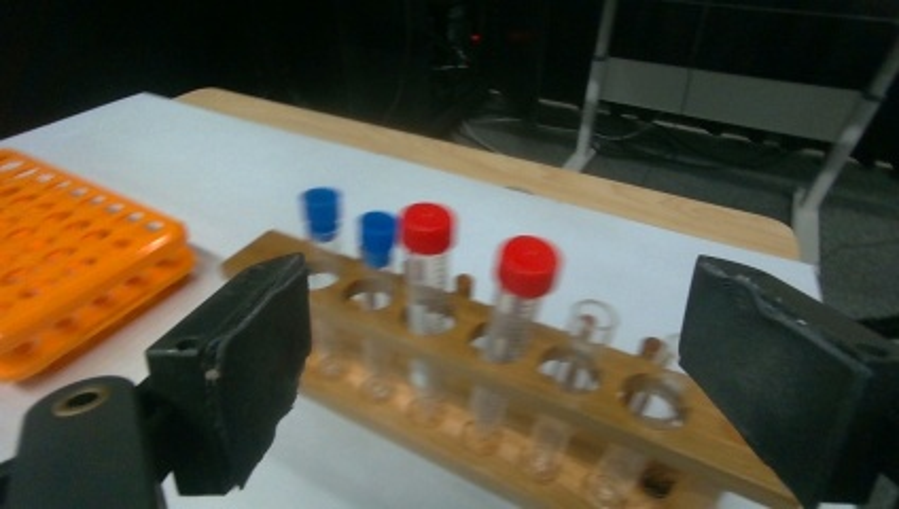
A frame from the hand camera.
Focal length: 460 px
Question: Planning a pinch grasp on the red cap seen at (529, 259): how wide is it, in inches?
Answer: roughly 0.7 in

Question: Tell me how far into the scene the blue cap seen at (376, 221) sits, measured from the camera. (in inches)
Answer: Maybe 7.2 in.

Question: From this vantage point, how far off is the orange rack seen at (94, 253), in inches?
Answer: The orange rack seen at (94, 253) sits about 11.2 in away.

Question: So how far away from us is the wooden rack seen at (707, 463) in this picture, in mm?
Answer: It's 144 mm away.

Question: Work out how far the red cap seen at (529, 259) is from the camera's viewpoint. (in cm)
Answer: That's 14.9 cm.

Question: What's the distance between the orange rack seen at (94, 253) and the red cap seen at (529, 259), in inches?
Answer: Somewhere around 11.1 in.

